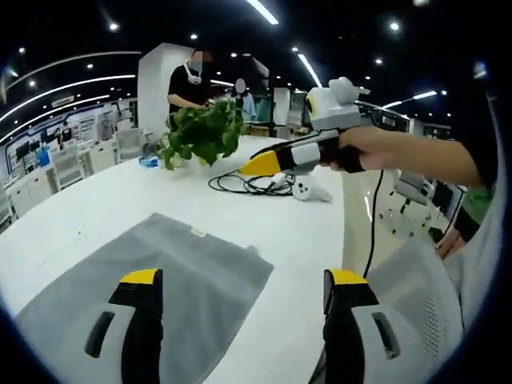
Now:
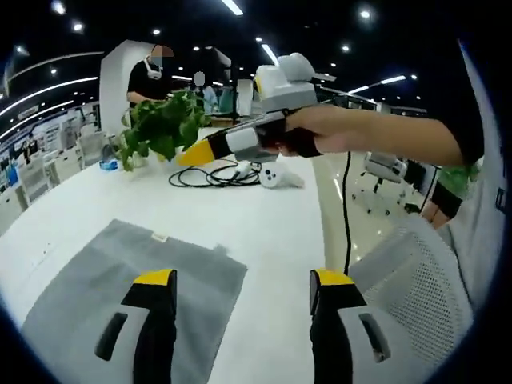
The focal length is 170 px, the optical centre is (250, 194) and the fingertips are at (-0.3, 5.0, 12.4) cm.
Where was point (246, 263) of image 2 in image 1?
[274, 263]
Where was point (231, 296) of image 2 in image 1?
[257, 289]
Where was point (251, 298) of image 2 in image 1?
[273, 292]
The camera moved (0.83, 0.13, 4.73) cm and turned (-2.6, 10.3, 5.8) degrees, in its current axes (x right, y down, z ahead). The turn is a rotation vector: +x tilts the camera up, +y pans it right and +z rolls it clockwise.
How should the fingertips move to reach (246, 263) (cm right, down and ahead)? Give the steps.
Match in image 1: (274, 263)
Lens distortion: too large to triangulate
Depth by eye ~ 26.4 cm
Right of the camera ~ -0.6 cm
Down from the camera ~ 11.2 cm
From the fingertips = (right, down, depth) - fingertips = (-0.6, 11.2, 26.4) - (-0.3, 5.0, 12.4) = (-0.3, 6.2, 14.0) cm
Between the fingers? no
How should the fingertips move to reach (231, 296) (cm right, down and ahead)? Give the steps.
Match in image 1: (257, 289)
Lens distortion: too large to triangulate
Depth by eye ~ 20.7 cm
Right of the camera ~ -2.7 cm
Down from the camera ~ 14.2 cm
From the fingertips = (right, down, depth) - fingertips = (-2.7, 14.2, 20.7) - (-0.3, 5.0, 12.4) = (-2.4, 9.2, 8.3) cm
Between the fingers? no
